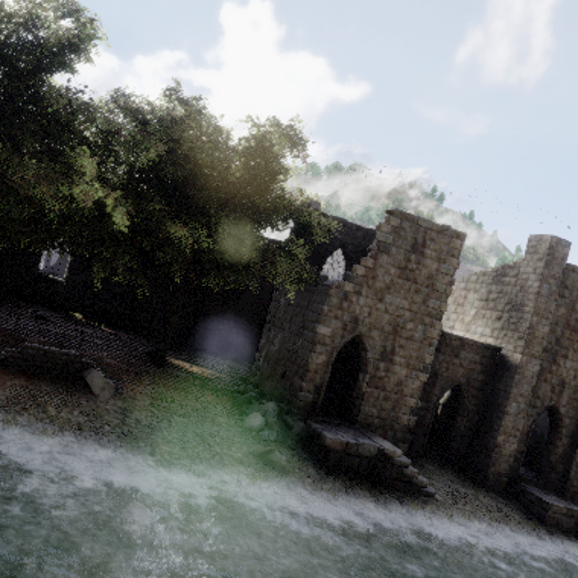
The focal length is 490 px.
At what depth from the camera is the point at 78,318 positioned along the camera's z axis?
27.3 m

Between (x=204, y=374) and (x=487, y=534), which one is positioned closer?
(x=487, y=534)

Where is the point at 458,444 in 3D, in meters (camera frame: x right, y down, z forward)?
(8.31, 7.85, 25.63)

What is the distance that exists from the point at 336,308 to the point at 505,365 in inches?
405

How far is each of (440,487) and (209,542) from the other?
45.5 ft

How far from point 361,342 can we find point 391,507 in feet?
21.8

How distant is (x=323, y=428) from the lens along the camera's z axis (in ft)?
65.9

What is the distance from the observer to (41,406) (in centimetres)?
1395

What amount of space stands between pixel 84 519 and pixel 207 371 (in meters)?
13.7

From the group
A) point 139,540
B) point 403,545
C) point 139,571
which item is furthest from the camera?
point 403,545

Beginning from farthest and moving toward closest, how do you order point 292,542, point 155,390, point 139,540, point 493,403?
point 493,403 > point 155,390 > point 292,542 > point 139,540

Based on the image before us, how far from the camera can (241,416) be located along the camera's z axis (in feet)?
65.1

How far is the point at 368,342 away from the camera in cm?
2193

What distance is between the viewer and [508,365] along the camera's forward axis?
2563 centimetres

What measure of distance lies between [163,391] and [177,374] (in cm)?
228

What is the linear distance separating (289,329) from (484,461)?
11.7m

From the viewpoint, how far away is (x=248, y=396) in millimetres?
21031

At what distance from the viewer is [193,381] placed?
20.8 metres

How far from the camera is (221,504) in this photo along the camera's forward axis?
13.6m

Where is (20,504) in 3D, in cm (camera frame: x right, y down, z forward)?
(-596, 478, 1015)

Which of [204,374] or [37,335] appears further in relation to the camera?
[204,374]

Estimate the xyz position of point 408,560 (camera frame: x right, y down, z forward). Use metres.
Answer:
(3.52, 8.28, 15.38)

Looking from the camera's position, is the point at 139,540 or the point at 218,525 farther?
the point at 218,525
